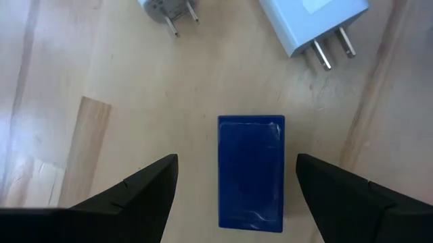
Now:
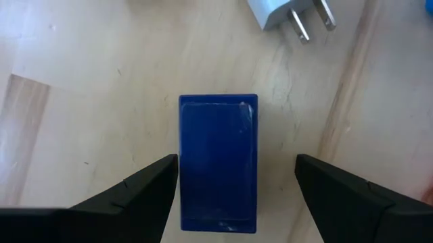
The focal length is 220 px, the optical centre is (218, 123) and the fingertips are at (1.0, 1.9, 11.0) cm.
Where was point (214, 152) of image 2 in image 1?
[246, 163]
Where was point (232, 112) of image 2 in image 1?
[262, 131]
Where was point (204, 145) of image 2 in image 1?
[238, 157]
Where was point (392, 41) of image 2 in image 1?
[410, 64]
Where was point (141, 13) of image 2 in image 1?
[184, 44]
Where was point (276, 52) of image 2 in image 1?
[301, 76]
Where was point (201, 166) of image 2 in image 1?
[234, 175]
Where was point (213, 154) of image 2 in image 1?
[245, 165]
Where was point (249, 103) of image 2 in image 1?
[277, 123]
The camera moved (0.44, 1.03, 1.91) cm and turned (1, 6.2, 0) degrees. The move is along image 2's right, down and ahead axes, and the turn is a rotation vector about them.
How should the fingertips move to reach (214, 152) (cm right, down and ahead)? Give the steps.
Match in image 1: (246, 163)
Lens distortion: small
With the camera's turn undone = (246, 163) rotated by (-1, -6.2, 0) degrees = (222, 167)
Shift in y = 167 - 152 = 15 px
Pixels from centre = 167 - 123 = 44 px
Depth = (focal length · move down - pixels from centre · move ahead) / shift = (220 · 1.03 - 44 · 1.91) / 15 = (226.6 - 84.04) / 15 = 142.56 / 15 = 9.5 cm
Right of the camera = (x - centre x) · depth / focal length = (214 - 218) · 9.5 / 220 = -0.2 cm
Down from the camera = (y - centre y) · depth / focal length = (152 - 123) · 9.5 / 220 = 1.3 cm
From the fingertips = (right, down, depth) - fingertips = (-0.2, 1.3, 9.5) - (1.0, 1.9, 11.0) = (-1.2, -0.6, -1.5) cm
Between the fingers? maybe
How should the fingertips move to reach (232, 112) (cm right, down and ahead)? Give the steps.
Match in image 1: (262, 131)
Lens distortion: small
With the camera's turn undone = (262, 131) rotated by (-1, -6.2, 0) degrees = (238, 135)
Shift in y = 135 - 112 = 23 px
Pixels from centre = 135 - 123 = 12 px
Depth = (focal length · move down - pixels from centre · move ahead) / shift = (220 · 1.03 - 12 · 1.91) / 23 = (226.6 - 22.92) / 23 = 203.68 / 23 = 8.9 cm
Right of the camera = (x - centre x) · depth / focal length = (232 - 218) · 8.9 / 220 = 0.6 cm
Down from the camera = (y - centre y) · depth / focal length = (112 - 123) · 8.9 / 220 = -0.4 cm
From the fingertips = (right, down, depth) - fingertips = (0.6, -0.4, 8.9) - (1.0, 1.9, 11.0) = (-0.4, -2.3, -2.1) cm
Between the fingers? no
